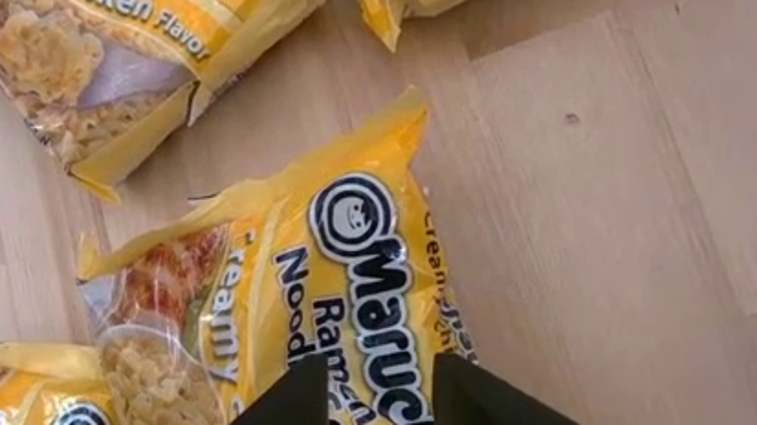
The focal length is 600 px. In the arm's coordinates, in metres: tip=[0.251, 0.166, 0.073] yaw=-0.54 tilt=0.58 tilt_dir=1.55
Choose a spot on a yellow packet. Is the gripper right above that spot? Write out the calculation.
Yellow packet: pixel (332, 330)
Going straight down, the gripper lands at: (425, 383)
Offset right in the image ≈ -0.022 m
Offset up in the image ≈ 0.014 m
Image right, in the arm's axes = (cos(yaw), sin(yaw)) = (cos(-0.54), sin(-0.54)) = (0.858, -0.514)
Image up, in the arm's axes = (-sin(yaw), cos(yaw)) = (0.514, 0.858)
Move = offset right × image right + offset up × image up = -0.022 × (0.858, -0.514) + 0.014 × (0.514, 0.858) = (-0.012, 0.023) m
Target = tip + move = (0.251, 0.166) + (-0.012, 0.023) = (0.239, 0.189) m
Distance to move = √((-0.012)² + 0.023²) = 0.026 m
Lined up (within 0.02 m)? 0.026 ≥ 0.02, so no
